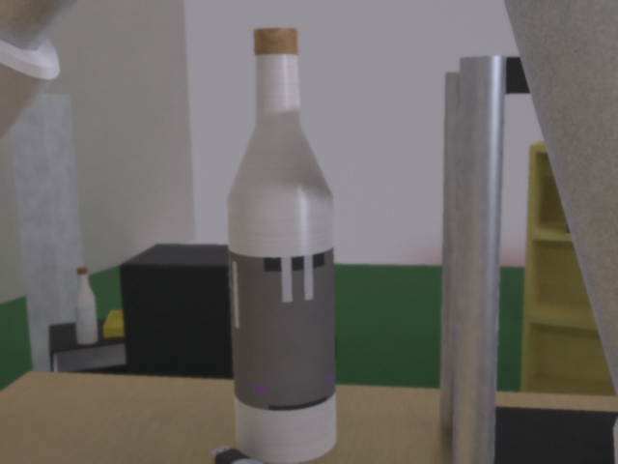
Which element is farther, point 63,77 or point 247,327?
point 63,77

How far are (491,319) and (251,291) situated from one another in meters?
0.199

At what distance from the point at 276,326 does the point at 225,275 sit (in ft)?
3.582

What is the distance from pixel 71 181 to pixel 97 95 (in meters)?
2.201

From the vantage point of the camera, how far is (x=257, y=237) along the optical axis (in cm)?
48.0

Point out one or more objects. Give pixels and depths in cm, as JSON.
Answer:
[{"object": "bottle", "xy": [281, 274], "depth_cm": 48.1}]

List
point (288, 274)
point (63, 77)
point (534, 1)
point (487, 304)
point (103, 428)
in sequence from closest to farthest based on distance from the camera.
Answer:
1. point (534, 1)
2. point (487, 304)
3. point (288, 274)
4. point (103, 428)
5. point (63, 77)

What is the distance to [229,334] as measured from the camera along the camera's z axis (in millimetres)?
1592

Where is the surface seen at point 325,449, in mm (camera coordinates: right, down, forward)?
(12, 159, 520)

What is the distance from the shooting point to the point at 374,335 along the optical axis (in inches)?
138.22

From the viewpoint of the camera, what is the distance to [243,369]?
0.506 meters

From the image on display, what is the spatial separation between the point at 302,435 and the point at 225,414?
10.6 cm

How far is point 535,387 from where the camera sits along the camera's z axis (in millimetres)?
2198

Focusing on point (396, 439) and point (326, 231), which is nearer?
point (326, 231)

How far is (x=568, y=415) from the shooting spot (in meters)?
0.538

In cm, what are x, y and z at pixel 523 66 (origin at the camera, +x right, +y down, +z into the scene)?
(4.7, -3.6, 15.6)

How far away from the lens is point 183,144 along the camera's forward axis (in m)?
5.789

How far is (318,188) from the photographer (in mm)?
487
